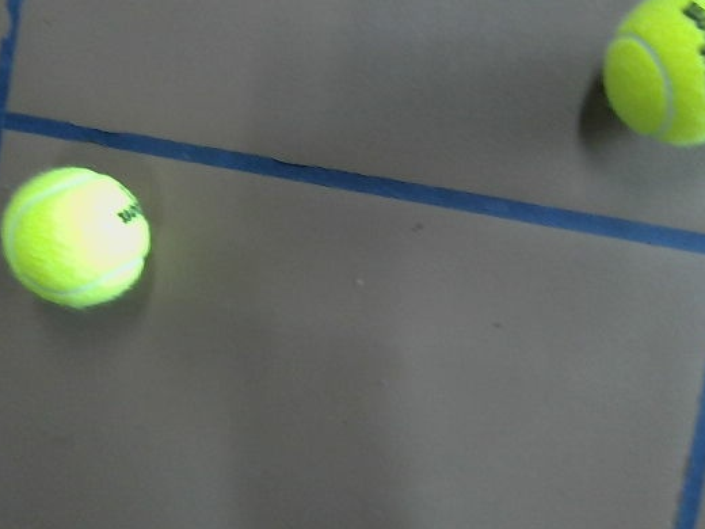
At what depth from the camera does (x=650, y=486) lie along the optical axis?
1.085 feet

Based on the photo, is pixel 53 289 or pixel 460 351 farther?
pixel 460 351

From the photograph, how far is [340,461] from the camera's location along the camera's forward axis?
1.120 ft

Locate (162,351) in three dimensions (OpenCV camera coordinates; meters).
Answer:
(-0.106, 0.049, 0.345)

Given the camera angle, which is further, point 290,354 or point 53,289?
point 290,354

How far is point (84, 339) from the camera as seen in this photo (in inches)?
13.71

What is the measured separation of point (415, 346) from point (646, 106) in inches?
6.23

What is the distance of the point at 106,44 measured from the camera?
0.34 metres

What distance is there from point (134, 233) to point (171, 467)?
13.5 centimetres

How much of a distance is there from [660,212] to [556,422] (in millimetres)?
120

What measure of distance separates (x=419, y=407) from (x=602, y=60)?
0.666ft

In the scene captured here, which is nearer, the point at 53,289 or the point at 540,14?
the point at 53,289

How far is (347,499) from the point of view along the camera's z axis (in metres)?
0.34

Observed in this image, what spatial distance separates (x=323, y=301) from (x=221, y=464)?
0.11m

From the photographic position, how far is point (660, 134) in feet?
0.94

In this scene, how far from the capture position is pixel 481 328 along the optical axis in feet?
1.09

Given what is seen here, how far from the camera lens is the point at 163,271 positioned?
0.34 metres

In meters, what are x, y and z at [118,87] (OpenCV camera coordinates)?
(-0.130, -0.098, 0.341)

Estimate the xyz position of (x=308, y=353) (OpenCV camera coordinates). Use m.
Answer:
(-0.024, 0.048, 0.340)

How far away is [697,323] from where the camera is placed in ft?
1.07

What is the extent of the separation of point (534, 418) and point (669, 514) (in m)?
0.08
